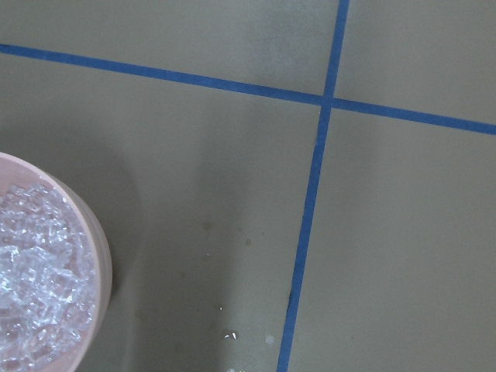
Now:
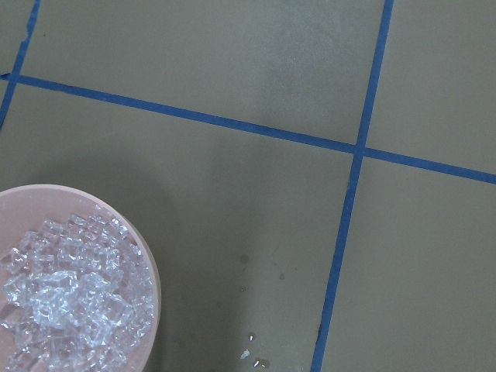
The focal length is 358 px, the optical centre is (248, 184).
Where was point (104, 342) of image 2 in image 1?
[54, 321]
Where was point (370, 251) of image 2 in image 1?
[342, 210]
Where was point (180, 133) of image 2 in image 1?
[130, 92]
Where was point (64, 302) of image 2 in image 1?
[5, 280]
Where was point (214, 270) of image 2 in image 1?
[174, 238]
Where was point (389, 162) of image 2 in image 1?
[360, 113]
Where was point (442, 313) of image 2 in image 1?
[420, 272]
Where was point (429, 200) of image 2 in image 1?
[404, 152]
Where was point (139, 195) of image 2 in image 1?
[88, 162]
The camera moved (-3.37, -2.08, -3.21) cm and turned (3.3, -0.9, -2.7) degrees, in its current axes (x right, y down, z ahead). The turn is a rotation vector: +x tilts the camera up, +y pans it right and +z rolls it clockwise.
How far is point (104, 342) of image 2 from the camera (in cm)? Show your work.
Match in image 1: (54, 321)
Lens distortion: small
With the camera's turn undone = (54, 321) rotated by (-3.3, 0.9, 2.7) degrees = (50, 334)
Disparity in x = 50 - 104 = -54 px
Pixels from centre = 50 - 248 = -198 px
Depth = (focal length * move right - pixels from centre * move ahead) / disparity = (358 * (-3.37) - (-198) * (-3.21)) / (-54) = (-1206.46 - 635.58) / (-54) = -1842.04 / (-54) = 34.1 cm
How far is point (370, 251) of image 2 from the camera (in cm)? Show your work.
Match in image 1: (342, 210)
Lens distortion: small
With the camera's turn undone = (342, 210) rotated by (-3.3, 0.9, 2.7) degrees = (347, 236)
Disparity in x = 347 - 370 = -23 px
Pixels from centre = 347 - 248 = 99 px
Depth = (focal length * move right - pixels from centre * move ahead) / disparity = (358 * (-3.37) - 99 * (-3.21)) / (-23) = (-1206.46 - (-317.79)) / (-23) = -888.67 / (-23) = 38.6 cm
